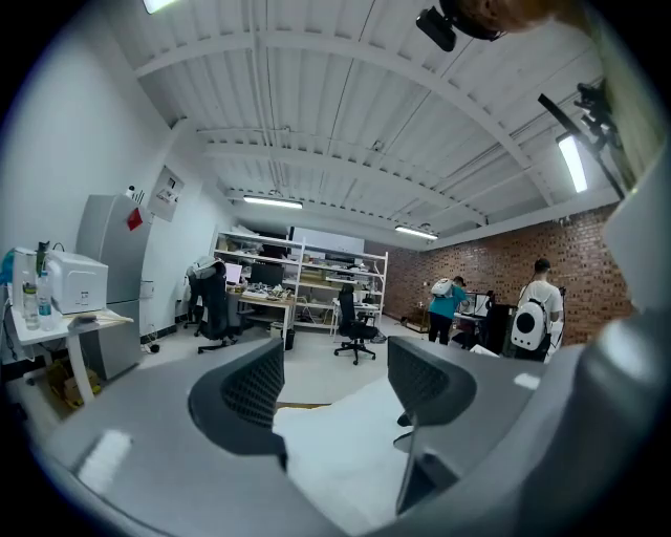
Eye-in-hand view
> Is the gap between the camera and the spot at column 419, row 391 smaller than 0.03 m?
No
> Tell me the distance from the camera to the spot at column 462, row 356. Give it in meters. Leave out the unit.
0.064
> What's the distance from my viewpoint to the spot at column 424, row 393? Give it in meters. Leave out the unit.
0.069
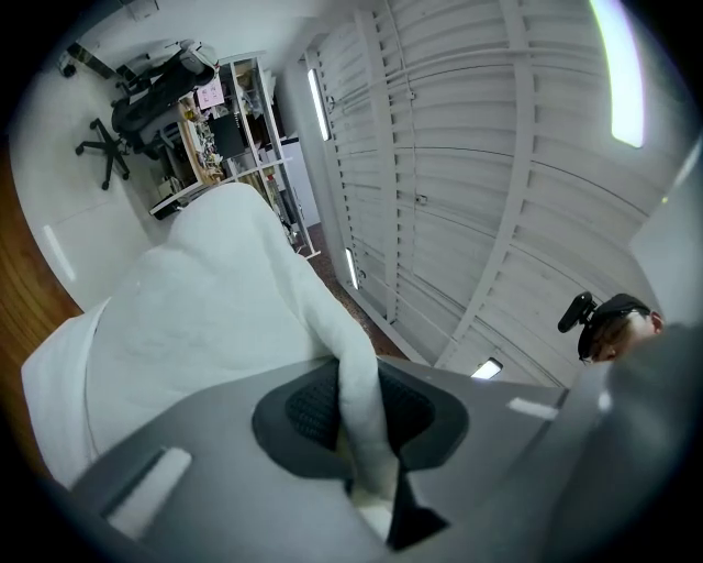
> Is the gap between the camera and the spot at column 200, row 326 smaller than 0.2 m?
Yes
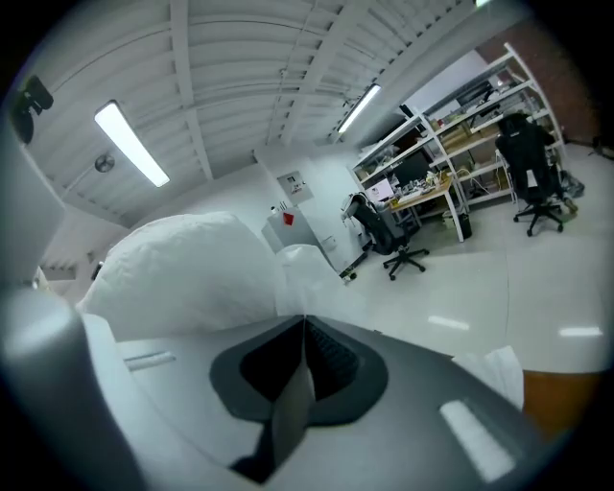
> Is the gap between the camera and the spot at column 385, row 242 smaller than 0.7 m?
No
